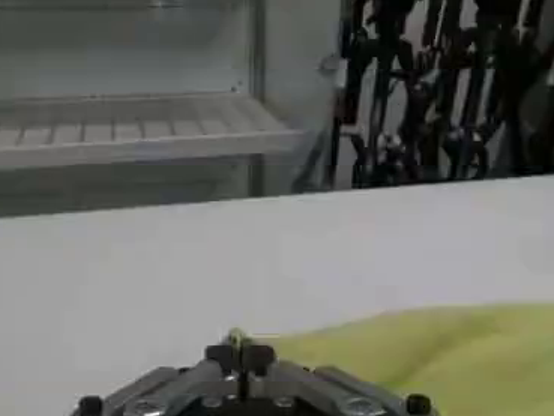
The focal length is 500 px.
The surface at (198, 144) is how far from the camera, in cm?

91.0 cm or so.

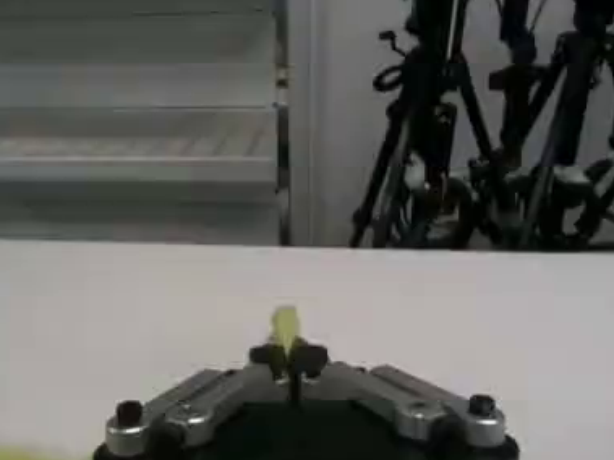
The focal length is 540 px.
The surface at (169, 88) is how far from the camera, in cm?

122.3 cm or so.

